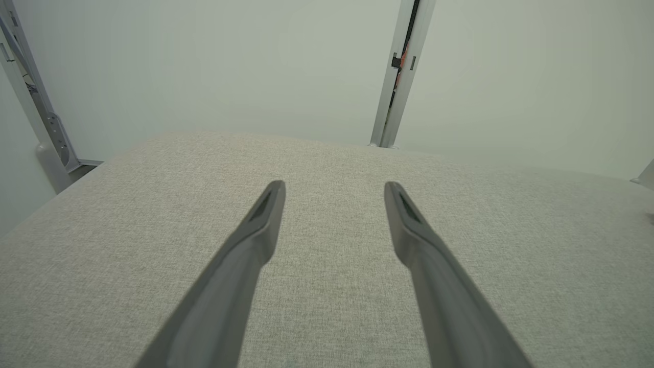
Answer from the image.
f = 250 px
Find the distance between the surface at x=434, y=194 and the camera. 13.1 inches
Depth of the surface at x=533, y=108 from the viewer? 28.4 inches
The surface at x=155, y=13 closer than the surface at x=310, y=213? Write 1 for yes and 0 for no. 0
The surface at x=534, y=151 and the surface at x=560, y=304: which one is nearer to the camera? the surface at x=560, y=304
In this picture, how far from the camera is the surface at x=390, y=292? 8.3 inches
